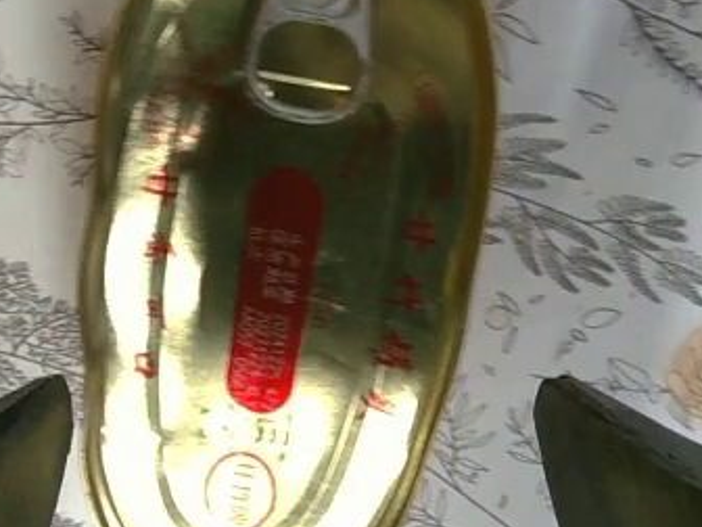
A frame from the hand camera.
Q1. Determine the distance from the spot at pixel [42, 74] to the spot at pixel [502, 7]. Measure in centimeters. Digits only.
A1. 10.1

Q2. Depth order question: does the spot at pixel [494, 42] come after the spot at pixel [611, 517] going away from the camera?
A2. yes

Q3. Can you tell me which is farther away, the spot at pixel [502, 7] or the spot at pixel [471, 356]?
A3. spot at pixel [471, 356]

Q4. For the spot at pixel [489, 222] and the spot at pixel [241, 224], whose distance to the camera is larger?
A4. spot at pixel [489, 222]

Q5. What is the distance between the camera and the spot at pixel [42, 74], in centimeters? Digits only.
A5. 18.1

Q6. How far is the spot at pixel [611, 517] from the spot at pixel [489, 222], in centimeters? Digits only.
A6. 8.7

Q7. How far apart are the spot at pixel [471, 356] and the spot at pixel [494, 42] in real space, point to point, in centimeters? Digits only.
A7. 7.3

